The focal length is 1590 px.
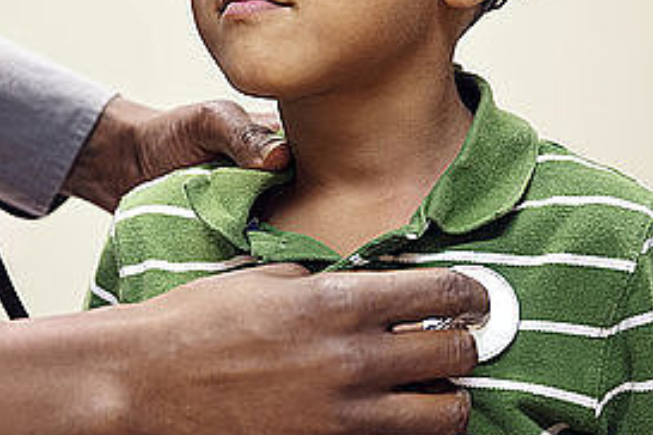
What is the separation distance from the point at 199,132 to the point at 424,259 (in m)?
0.26

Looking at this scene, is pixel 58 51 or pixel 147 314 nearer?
pixel 147 314

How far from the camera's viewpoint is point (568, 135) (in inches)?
99.1

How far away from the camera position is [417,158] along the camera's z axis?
3.28 feet

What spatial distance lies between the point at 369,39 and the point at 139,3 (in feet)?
5.01

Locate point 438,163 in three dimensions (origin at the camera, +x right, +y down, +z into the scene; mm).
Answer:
(70, -34, 1002)

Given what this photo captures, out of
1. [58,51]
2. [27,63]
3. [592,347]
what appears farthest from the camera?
[58,51]

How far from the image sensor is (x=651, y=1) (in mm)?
2503

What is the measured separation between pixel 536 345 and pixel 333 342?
171 millimetres

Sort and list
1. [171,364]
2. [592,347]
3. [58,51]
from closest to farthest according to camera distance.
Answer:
[171,364]
[592,347]
[58,51]

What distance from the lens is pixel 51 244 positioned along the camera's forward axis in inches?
96.4

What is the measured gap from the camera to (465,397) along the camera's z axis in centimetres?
86

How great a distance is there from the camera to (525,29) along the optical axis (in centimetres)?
250

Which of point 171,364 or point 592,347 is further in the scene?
point 592,347

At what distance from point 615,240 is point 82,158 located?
1.68ft

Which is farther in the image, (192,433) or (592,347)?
(592,347)

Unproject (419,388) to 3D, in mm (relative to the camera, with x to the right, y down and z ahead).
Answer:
(51, 94, 879)

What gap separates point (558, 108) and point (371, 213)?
157 centimetres

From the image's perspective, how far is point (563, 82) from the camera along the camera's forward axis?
2506 mm

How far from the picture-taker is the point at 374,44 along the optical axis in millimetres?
947

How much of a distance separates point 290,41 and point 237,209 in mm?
121

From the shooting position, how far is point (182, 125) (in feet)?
3.81

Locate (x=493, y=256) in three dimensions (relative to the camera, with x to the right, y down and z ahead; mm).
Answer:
(97, 23, 936)
